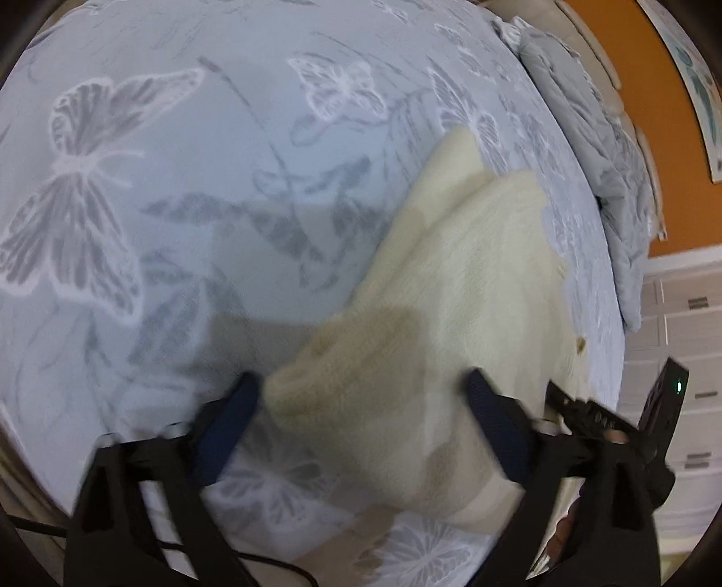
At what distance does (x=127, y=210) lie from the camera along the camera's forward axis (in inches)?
3.10

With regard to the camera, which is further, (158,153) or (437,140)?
(437,140)

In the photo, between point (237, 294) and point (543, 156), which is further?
point (543, 156)

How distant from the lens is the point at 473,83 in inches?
9.87

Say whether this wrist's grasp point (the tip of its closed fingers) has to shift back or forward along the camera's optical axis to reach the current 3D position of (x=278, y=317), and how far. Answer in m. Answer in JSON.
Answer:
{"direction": "back", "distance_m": 0.019}

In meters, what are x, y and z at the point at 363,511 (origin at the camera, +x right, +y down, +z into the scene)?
(0.002, 0.121, 0.120)

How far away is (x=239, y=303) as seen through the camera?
0.103 metres

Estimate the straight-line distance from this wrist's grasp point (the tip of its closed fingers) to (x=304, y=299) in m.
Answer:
0.042

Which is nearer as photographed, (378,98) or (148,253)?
(148,253)

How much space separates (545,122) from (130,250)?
77.0 centimetres

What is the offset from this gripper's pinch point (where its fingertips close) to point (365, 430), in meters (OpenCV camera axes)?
(0.002, 0.015, -0.037)

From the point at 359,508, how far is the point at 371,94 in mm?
254

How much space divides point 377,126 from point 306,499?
8.32 inches

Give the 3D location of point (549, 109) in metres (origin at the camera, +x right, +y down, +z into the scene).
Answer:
(0.599, -0.583, 0.579)

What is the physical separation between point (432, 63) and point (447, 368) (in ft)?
0.941

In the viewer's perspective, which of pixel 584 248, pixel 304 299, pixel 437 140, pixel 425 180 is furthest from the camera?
pixel 584 248

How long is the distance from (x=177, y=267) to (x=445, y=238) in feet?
0.372

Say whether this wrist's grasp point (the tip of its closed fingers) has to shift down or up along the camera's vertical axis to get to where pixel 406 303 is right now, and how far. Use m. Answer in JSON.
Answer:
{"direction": "up", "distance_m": 0.031}

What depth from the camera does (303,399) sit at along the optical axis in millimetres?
84

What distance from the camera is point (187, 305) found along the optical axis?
9.2cm

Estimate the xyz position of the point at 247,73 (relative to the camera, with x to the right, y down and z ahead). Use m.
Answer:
(-0.062, -0.121, 0.108)

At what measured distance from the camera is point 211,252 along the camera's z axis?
0.098 meters

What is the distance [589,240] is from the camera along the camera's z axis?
0.486 metres

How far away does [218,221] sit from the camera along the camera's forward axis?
0.100 meters

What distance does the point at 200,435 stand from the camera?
6.2 cm

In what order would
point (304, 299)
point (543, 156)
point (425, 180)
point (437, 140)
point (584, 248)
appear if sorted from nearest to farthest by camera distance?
point (304, 299)
point (425, 180)
point (437, 140)
point (543, 156)
point (584, 248)
